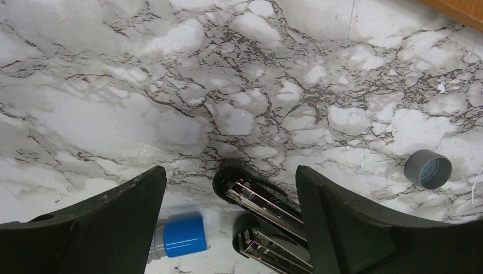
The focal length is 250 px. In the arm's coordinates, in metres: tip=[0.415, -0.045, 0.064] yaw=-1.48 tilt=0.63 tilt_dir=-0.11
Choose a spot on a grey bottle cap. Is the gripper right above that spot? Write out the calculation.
Grey bottle cap: at (428, 168)
Spot straight below the gripper: (225, 148)
Gap right in the image: about 0.185 m
Gap up in the image: about -0.026 m
Image right, in the arm's axes = (cos(yaw), sin(yaw)) = (cos(-1.48), sin(-1.48)) = (0.091, -0.996)
Image up, in the arm's axes = (-sin(yaw), cos(yaw)) = (0.996, 0.091)
Move = gap right * image right + gap up * image up = 0.185 * (0.091, -0.996) + (-0.026) * (0.996, 0.091) = (-0.009, -0.187) m
Target = tip + move = (0.415, -0.045) + (-0.009, -0.187) = (0.406, -0.232) m
Length of the move = sqrt((-0.009)^2 + (-0.187)^2) = 0.187 m
Lined up (within 0.02 m)? 0.187 >= 0.02, so no
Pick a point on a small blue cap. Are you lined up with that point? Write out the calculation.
Small blue cap: at (183, 231)
Spot straight below the gripper: (225, 148)
Gap right in the image: about -0.035 m
Gap up in the image: about -0.060 m
Image right, in the arm's axes = (cos(yaw), sin(yaw)) = (cos(-1.48), sin(-1.48)) = (0.091, -0.996)
Image up, in the arm's axes = (-sin(yaw), cos(yaw)) = (0.996, 0.091)
Move = gap right * image right + gap up * image up = -0.035 * (0.091, -0.996) + (-0.060) * (0.996, 0.091) = (-0.063, 0.029) m
Target = tip + move = (0.415, -0.045) + (-0.063, 0.029) = (0.352, -0.016) m
Length of the move = sqrt((-0.063)^2 + 0.029^2) = 0.069 m
Lined up (within 0.02 m)? 0.069 >= 0.02, so no
